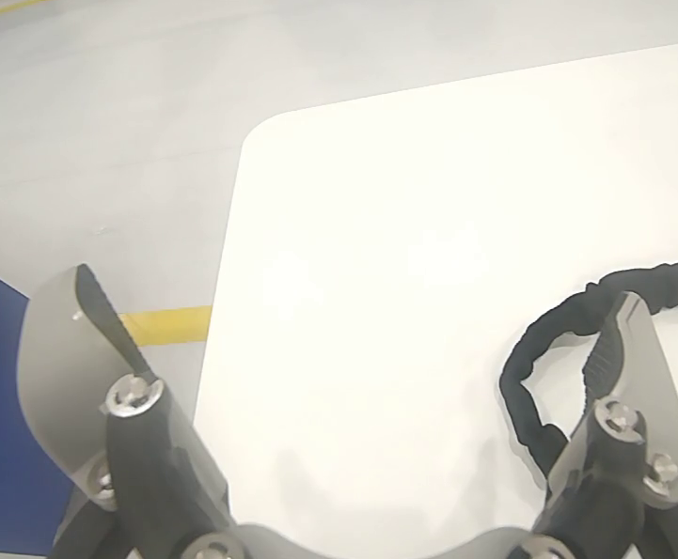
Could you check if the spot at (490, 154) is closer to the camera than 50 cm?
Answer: Yes
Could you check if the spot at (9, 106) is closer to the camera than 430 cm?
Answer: Yes
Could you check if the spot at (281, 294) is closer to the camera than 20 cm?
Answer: No
